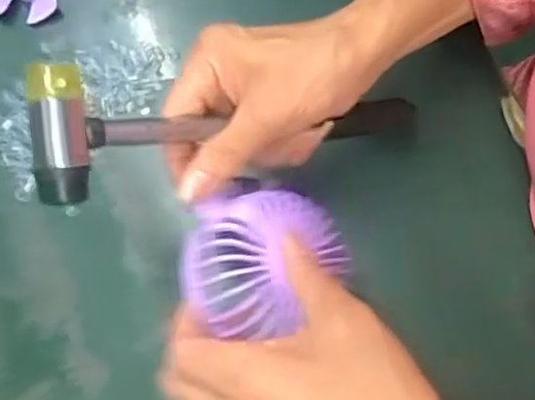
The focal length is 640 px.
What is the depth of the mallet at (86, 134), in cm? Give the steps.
Opposite edges: (28, 127), (411, 127)
True span ≈ 20.3 cm
Apparent span = 411 - 28 = 383 px
Distance = focal length × true span / apparent span = 640 × 20.3 / 383 = 33.9 cm
